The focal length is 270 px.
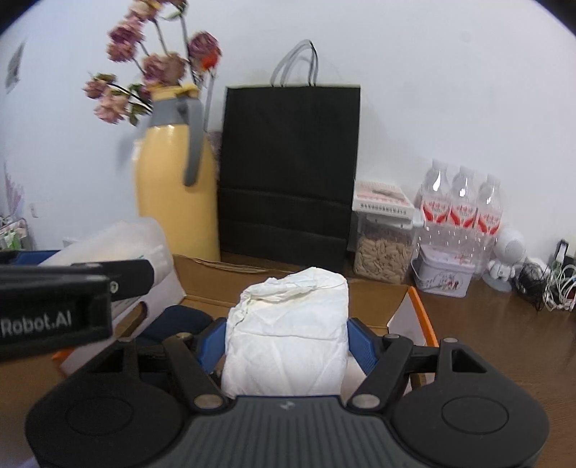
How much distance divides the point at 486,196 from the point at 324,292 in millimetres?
502

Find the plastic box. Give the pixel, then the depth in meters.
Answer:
(119, 248), 0.122 meters

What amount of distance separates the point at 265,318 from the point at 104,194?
911 mm

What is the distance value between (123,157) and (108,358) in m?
0.815

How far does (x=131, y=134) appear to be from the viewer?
2.034 ft

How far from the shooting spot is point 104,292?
70mm

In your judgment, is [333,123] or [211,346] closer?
[211,346]

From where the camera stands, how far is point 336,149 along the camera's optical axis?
0.402 meters

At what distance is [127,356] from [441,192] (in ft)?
1.752

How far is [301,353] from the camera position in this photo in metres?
0.110

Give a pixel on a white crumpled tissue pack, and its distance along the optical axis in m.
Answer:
(288, 324), 0.118 m

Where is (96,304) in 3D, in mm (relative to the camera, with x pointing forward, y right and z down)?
(67, -60, 14)

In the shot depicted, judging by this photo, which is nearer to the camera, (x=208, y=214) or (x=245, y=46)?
(x=208, y=214)

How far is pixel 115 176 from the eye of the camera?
69.7cm

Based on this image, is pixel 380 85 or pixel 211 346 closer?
pixel 211 346

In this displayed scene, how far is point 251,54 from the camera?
0.458 metres

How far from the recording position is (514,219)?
43.9 centimetres

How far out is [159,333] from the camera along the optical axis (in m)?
0.249

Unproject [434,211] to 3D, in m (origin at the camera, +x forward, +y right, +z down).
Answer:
(0.451, 0.278, -0.092)
